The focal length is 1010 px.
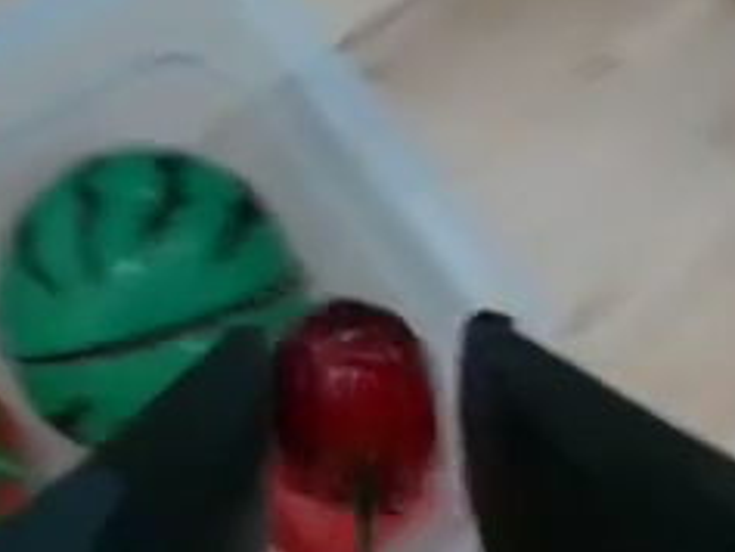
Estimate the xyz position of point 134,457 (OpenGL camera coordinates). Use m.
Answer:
(-0.017, -0.013, -0.073)

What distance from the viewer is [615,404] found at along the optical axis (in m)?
0.087

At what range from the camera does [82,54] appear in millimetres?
260

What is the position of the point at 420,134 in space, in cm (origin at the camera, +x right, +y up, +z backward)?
(1.3, 3.7, -26.3)

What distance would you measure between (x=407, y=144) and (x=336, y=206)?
0.026 meters

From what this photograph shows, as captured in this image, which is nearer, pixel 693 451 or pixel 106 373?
pixel 693 451

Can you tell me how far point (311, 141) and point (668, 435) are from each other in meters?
0.189

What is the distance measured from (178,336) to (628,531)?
0.126 metres

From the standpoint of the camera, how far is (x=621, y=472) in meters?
0.073

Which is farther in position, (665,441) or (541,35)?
(541,35)

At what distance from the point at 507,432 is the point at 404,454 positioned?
0.73 inches

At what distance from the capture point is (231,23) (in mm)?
267

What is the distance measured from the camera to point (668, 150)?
0.269m

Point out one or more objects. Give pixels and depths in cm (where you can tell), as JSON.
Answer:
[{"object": "small red cherry", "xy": [355, 398], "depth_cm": 10.3}, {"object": "clear tupperware", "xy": [271, 57]}]

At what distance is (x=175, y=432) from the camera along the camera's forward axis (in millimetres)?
78

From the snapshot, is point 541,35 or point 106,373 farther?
point 541,35

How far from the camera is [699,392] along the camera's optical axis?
251mm

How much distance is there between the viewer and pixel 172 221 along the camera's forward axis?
188 millimetres
